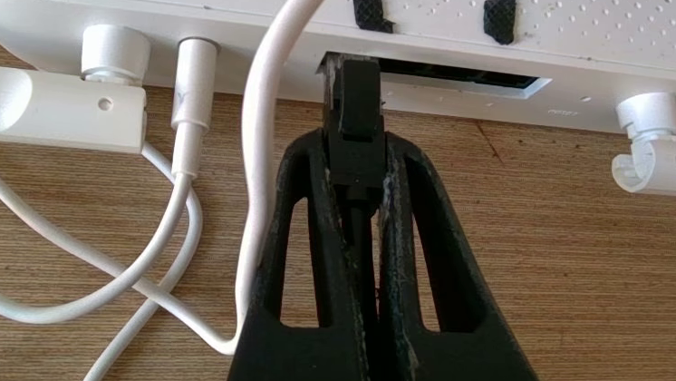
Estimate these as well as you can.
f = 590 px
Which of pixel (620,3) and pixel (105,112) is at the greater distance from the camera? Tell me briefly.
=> Pixel (620,3), by depth.
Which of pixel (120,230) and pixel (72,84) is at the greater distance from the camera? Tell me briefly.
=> Pixel (120,230), by depth.
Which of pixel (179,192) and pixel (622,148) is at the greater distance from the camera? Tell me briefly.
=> Pixel (622,148), by depth.
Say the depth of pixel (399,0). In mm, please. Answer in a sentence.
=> The camera is 148 millimetres from pixel (399,0).
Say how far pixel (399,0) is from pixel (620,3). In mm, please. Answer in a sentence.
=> It's about 68 millimetres.
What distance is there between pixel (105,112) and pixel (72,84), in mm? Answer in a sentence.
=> My estimate is 10 millimetres.
